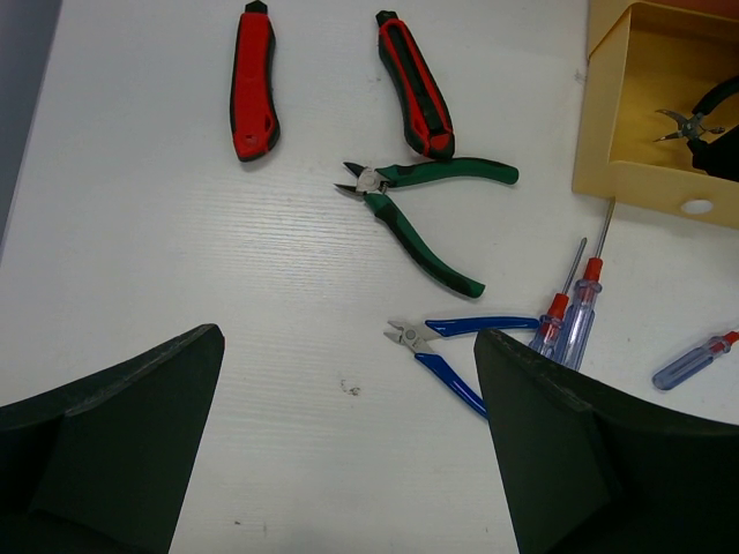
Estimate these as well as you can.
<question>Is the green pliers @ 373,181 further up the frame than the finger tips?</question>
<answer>Yep.</answer>
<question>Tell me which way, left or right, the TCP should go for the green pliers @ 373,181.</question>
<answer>Right, that's it.</answer>
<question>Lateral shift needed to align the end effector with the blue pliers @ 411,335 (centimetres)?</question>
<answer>Should be 4.2cm right.</answer>
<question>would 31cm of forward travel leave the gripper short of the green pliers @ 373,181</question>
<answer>Nope.</answer>
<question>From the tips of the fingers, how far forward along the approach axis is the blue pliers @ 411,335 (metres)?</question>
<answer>Approx. 0.115m.</answer>
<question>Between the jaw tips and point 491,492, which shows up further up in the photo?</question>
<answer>In the photo, the jaw tips appear further up.</answer>
